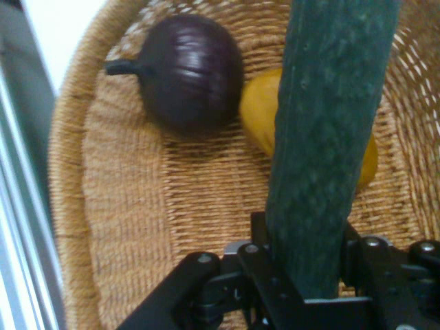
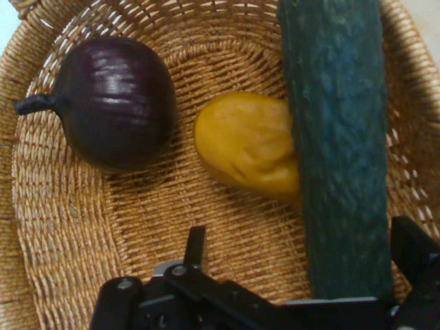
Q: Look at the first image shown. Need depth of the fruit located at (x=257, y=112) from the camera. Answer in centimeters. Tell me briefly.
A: It's roughly 24.2 centimetres from the lens.
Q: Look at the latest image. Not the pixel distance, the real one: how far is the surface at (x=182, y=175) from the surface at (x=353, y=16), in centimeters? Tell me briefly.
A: Roughly 16.0 centimetres in a straight line.
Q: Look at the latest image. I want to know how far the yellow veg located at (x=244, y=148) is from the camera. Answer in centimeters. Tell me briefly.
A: 20.7 centimetres from the camera.
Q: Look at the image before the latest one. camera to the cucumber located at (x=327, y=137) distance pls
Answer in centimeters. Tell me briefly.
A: Roughly 12.8 centimetres.
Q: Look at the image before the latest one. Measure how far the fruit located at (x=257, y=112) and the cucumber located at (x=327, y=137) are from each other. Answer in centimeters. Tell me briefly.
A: About 11.6 centimetres apart.
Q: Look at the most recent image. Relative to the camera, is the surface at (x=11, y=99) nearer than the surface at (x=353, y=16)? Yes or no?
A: no
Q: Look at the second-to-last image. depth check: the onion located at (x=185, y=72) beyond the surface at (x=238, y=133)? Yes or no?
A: no
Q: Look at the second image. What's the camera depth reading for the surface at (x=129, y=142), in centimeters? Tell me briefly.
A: Approximately 23.7 centimetres.
